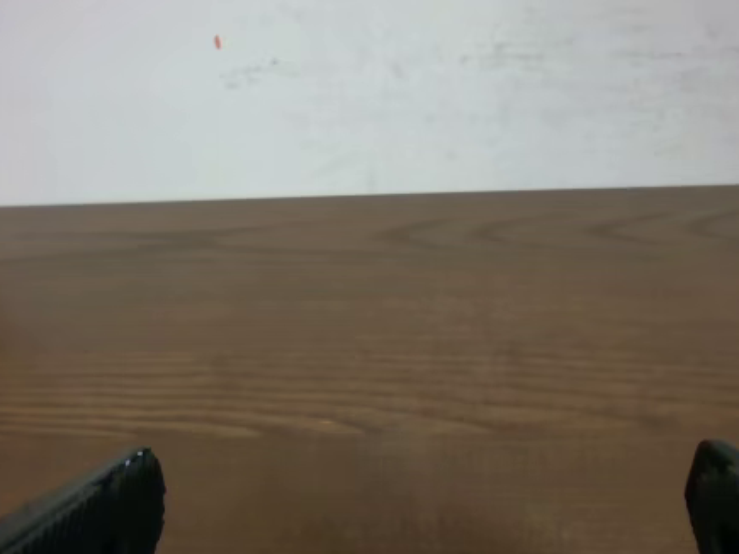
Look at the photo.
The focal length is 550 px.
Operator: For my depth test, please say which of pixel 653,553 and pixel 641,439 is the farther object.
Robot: pixel 641,439
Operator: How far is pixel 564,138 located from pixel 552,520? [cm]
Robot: 41.7
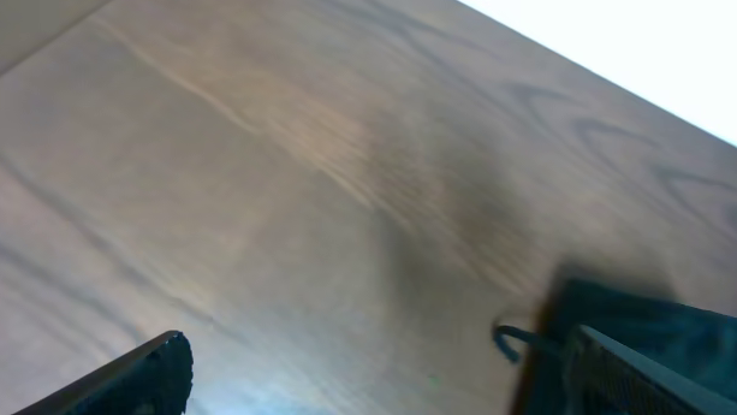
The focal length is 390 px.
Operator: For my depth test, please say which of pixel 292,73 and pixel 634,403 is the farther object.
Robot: pixel 292,73
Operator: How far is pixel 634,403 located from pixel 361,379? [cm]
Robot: 32.2
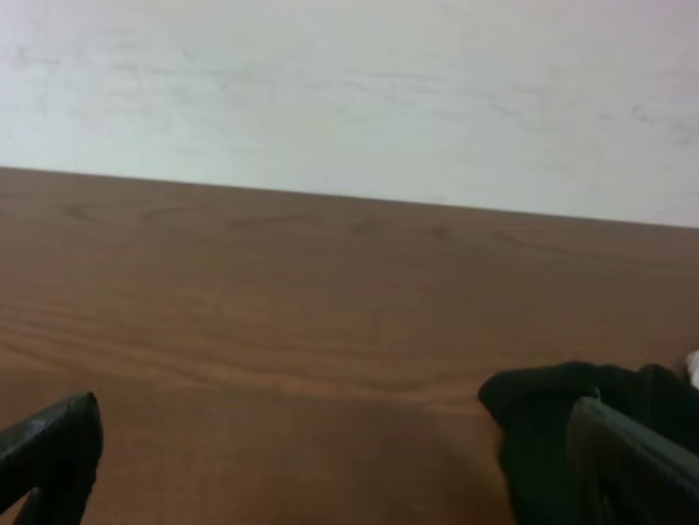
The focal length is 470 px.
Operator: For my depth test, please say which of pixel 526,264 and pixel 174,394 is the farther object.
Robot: pixel 526,264
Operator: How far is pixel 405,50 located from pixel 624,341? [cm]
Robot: 36.7
